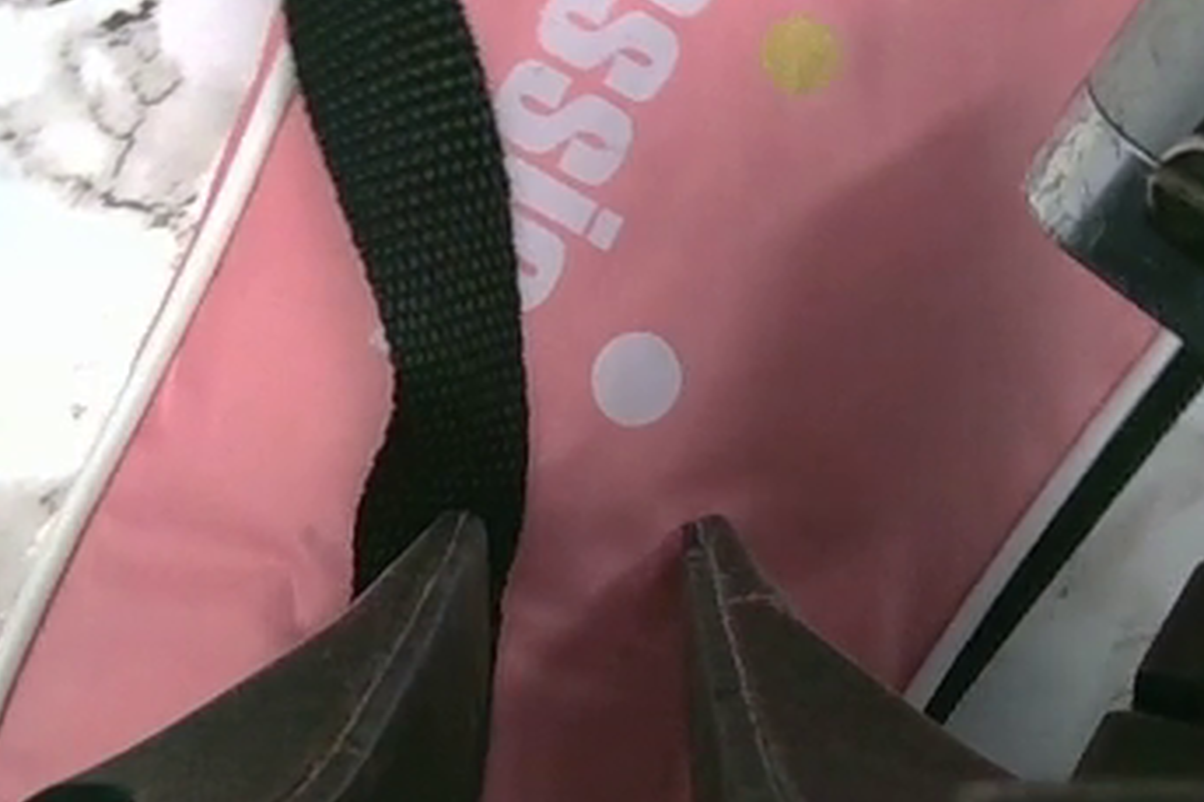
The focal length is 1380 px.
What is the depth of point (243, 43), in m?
0.170
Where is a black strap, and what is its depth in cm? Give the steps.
Position in the image: (397, 96)
Opposite edges: (308, 112), (485, 89)
Span in the image = sqrt((485 - 308)**2 + (112 - 89)**2) = 178 px
Physical span ~ 2.2 cm
Distance = focal length * physical span / span in the image = 1380 * 2.2 / 178 = 17.1 cm
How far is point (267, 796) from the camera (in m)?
0.076
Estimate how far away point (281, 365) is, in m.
0.169
